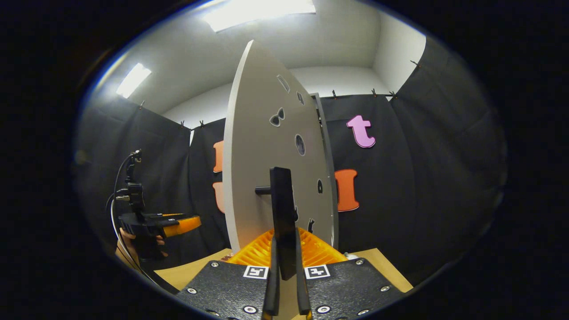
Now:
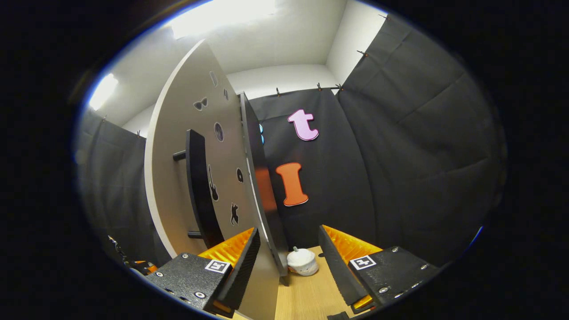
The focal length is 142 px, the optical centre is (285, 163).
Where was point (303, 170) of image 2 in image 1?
[358, 177]
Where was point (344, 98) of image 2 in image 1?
[399, 107]
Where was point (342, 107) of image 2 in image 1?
[397, 116]
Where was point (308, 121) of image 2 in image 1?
[366, 127]
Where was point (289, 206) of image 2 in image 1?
[341, 211]
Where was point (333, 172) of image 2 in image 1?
[386, 182]
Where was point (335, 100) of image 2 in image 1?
[390, 108]
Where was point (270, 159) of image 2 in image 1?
hidden
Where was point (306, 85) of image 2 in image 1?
[358, 89]
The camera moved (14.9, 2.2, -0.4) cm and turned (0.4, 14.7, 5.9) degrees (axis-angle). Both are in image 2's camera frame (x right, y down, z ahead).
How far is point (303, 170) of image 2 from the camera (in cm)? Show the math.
Same point in image 1: (358, 177)
Lens distortion: too large to triangulate
Depth by eye ≈ 99.1 cm
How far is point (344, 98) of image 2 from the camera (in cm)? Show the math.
Same point in image 1: (399, 107)
Lens distortion: too large to triangulate
Depth by eye ≈ 107.7 cm
